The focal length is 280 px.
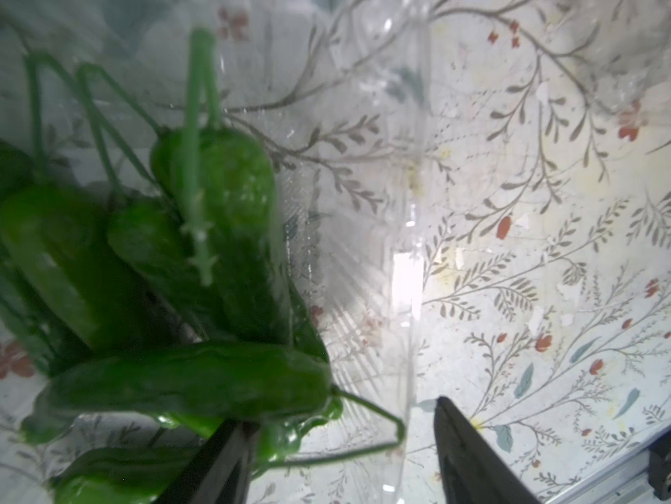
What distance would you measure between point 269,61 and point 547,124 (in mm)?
120

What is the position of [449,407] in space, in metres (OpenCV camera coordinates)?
(0.035, 0.045, 0.086)

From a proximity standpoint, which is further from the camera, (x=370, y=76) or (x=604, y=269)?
(x=604, y=269)

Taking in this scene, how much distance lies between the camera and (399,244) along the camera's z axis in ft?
0.41

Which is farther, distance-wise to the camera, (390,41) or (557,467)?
(557,467)

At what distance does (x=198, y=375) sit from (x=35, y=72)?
93 mm

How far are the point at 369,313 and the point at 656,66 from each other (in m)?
0.17

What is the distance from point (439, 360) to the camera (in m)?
0.15

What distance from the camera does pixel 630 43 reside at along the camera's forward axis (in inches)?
4.73

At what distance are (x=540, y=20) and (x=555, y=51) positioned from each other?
0.044 feet

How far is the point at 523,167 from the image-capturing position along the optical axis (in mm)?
126

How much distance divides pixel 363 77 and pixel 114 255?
98mm

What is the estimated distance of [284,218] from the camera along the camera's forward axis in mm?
109

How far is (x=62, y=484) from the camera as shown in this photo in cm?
10.2

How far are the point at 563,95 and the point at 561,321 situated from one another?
4.51 inches

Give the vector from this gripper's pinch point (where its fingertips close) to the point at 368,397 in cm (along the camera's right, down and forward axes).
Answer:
(1.5, 2.0, 5.0)

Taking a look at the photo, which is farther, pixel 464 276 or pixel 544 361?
pixel 544 361

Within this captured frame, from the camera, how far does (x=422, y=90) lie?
0.11 metres

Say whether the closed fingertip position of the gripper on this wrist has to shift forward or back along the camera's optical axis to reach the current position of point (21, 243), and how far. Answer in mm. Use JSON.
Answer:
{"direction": "back", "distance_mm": 23}

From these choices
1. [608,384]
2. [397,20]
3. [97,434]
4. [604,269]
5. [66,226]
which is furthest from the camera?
[608,384]

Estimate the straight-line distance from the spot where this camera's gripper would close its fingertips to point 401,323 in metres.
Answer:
0.05

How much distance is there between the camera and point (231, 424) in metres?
0.08

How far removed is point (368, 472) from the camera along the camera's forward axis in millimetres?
161

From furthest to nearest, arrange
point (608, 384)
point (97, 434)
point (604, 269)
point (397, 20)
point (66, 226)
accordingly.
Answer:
point (608, 384)
point (604, 269)
point (97, 434)
point (397, 20)
point (66, 226)

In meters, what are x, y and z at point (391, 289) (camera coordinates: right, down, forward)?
(0.026, 0.016, 0.129)

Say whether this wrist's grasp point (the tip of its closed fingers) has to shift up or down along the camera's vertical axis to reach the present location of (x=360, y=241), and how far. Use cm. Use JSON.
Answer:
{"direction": "up", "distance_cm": 5.4}

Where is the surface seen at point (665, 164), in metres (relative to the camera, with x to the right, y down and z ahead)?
(0.175, -0.043, 0.144)
